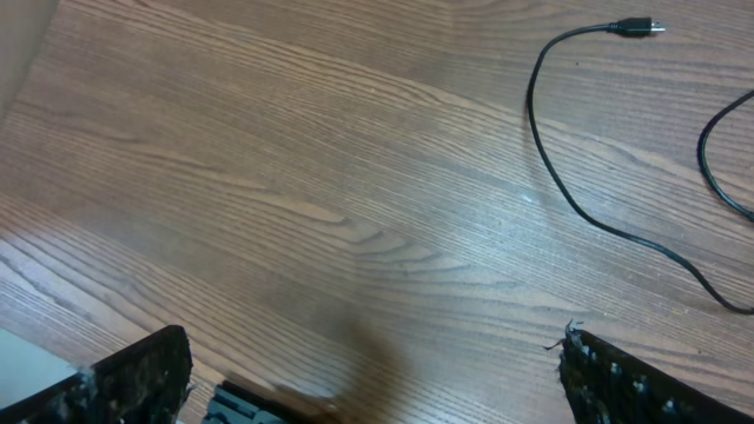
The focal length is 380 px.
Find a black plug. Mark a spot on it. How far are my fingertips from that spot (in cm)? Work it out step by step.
Where the fingertips would meet: at (374, 348), depth ≈ 9.5 cm
Black plug: at (634, 27), depth ≈ 37.6 cm
Forward = object depth - fingertip depth = 37.6 - 9.5 = 28.1 cm
Right of the fingertips ≈ 25.5 cm
Down from the fingertips ≈ -21.7 cm
Distance = √(forward² + right² + down²) = √(28.1² + 25.5² + (-21.7)²) = 43.7 cm
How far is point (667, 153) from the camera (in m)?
0.364
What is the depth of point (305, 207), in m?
0.410
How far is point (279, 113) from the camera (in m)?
0.427
